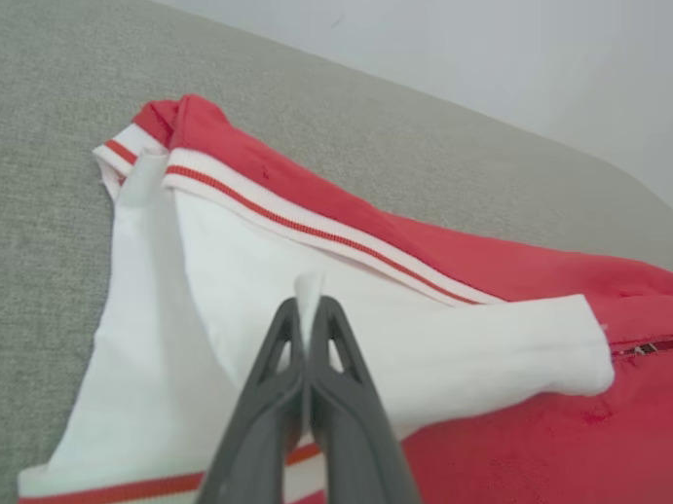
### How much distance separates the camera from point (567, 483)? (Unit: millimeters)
177 mm

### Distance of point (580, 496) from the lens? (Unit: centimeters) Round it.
18 cm

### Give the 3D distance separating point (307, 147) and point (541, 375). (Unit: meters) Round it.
0.16 m

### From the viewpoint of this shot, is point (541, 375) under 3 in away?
Nope

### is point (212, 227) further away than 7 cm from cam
Yep

